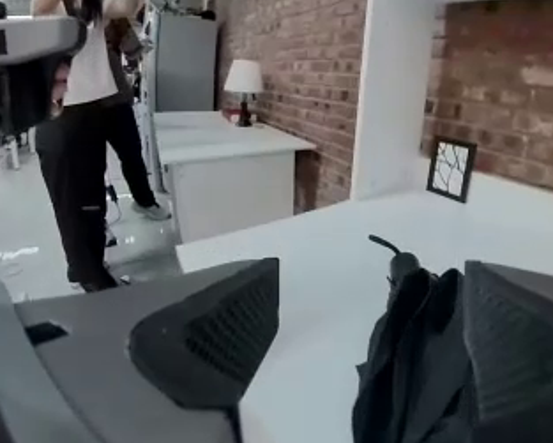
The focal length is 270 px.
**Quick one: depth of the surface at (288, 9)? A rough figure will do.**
112 cm.

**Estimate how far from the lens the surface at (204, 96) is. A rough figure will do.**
226 cm.

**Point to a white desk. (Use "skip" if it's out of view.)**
(230, 157)

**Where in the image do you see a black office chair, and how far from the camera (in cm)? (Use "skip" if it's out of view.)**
skip

